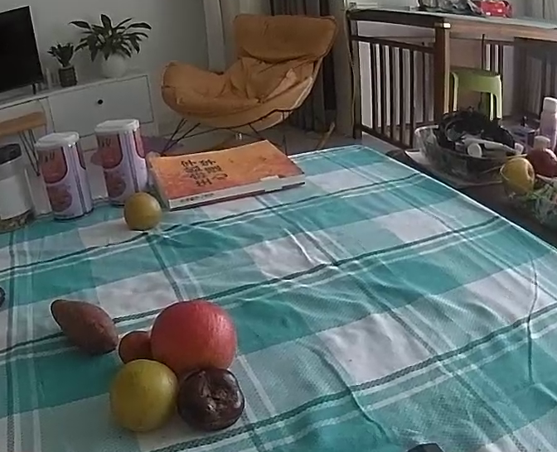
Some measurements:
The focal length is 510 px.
**Question:** please estimate depth for point (137, 167)
Give it in inches. Reply in plain English.
**Answer:** It's roughly 28.5 in from the lens.

**Question:** Let me know how far beyond point (178, 203) point (335, 67) sits along the viewing direction. Give it in inches. Reply in plain English.
**Answer:** My estimate is 77.3 in.

**Question:** Given point (438, 132) and point (480, 8), return the one farther from the camera. Reply in plain English.
**Answer:** Point (480, 8) is deeper.

**Question:** Is point (270, 391) or point (244, 187) the nearer one? Reply in plain English.
**Answer:** That would be point (270, 391).

**Question:** So how far is point (178, 203) from point (244, 187) (inches)? Reply in plain English.
**Answer:** That's roughly 3.8 in.

**Question:** Q: distance between point (270, 391) and point (480, 8) (inches)? Reply in plain English.
**Answer:** 106.2 in

